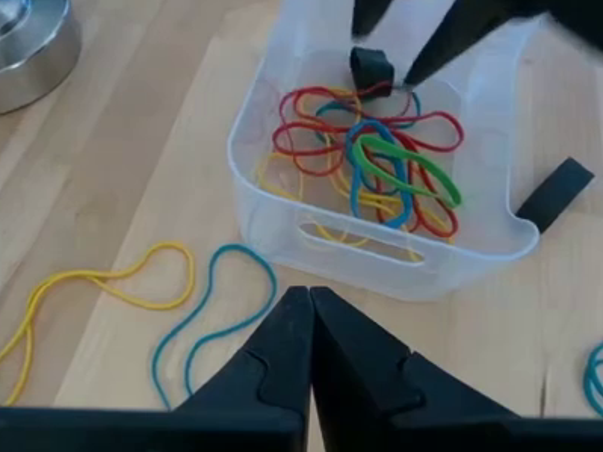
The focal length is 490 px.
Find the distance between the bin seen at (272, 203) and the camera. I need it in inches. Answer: 8.3 in.
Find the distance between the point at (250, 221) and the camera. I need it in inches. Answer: 9.8 in.
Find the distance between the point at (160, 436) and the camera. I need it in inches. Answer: 1.3 in.
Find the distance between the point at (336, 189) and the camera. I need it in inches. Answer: 11.9 in.
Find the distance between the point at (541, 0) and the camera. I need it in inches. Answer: 7.0 in.
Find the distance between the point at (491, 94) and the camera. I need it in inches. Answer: 14.3 in.
